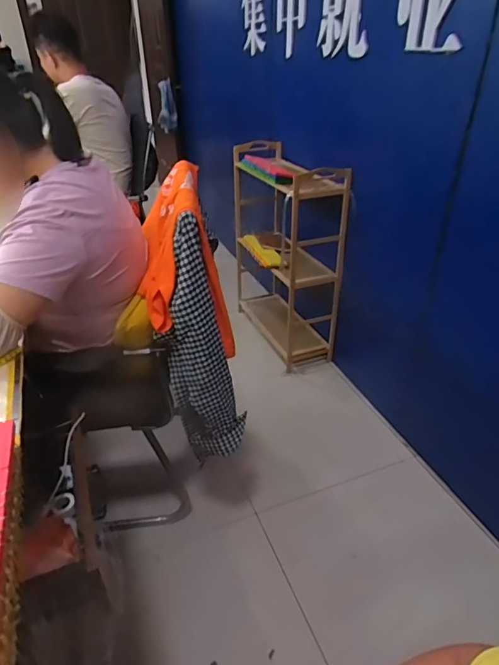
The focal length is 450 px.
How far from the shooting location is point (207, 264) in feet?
3.142

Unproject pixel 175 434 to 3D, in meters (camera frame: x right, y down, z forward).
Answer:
(-0.250, 0.345, 1.518)

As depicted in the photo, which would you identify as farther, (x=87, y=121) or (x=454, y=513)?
(x=87, y=121)

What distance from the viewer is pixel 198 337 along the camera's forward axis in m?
0.965

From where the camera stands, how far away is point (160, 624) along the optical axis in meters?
1.096

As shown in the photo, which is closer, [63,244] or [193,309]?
[63,244]

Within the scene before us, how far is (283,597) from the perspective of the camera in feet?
3.818

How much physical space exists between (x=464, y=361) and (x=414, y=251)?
344 mm

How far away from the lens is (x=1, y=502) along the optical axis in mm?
475

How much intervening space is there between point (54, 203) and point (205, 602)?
1015 mm

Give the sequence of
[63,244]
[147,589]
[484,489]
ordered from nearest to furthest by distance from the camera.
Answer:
1. [63,244]
2. [147,589]
3. [484,489]

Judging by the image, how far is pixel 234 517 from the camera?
1.335 metres

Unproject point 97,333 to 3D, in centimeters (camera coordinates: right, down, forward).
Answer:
(-32.0, 0.2, 95.0)

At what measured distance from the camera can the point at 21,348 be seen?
813 mm

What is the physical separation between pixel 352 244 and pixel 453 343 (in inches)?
22.22

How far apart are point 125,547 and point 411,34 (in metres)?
1.538

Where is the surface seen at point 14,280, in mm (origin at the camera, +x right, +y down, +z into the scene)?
(-412, -91, 788)

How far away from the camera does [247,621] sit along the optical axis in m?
1.122

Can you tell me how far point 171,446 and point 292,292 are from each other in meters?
0.677

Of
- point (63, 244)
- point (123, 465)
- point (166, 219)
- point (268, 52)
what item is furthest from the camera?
point (268, 52)

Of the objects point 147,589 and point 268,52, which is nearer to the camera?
point 147,589

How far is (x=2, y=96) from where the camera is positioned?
87.1 centimetres

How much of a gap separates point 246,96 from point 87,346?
168.8 cm
